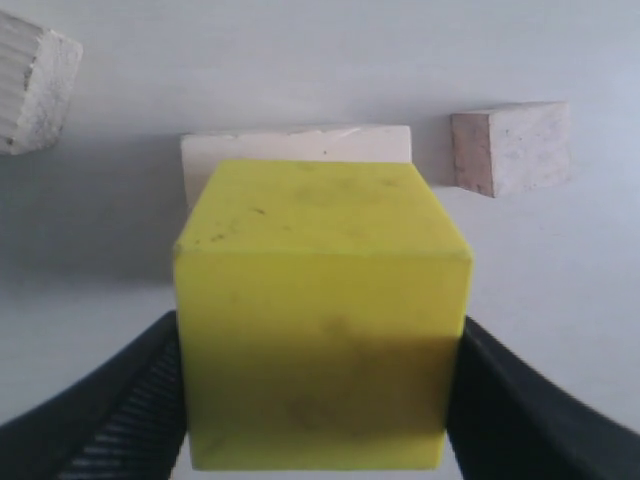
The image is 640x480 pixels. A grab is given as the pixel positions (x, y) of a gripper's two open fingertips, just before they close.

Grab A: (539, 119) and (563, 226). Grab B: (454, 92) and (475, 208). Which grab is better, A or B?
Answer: B

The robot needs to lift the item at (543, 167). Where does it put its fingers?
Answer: [[482, 88], [510, 201]]

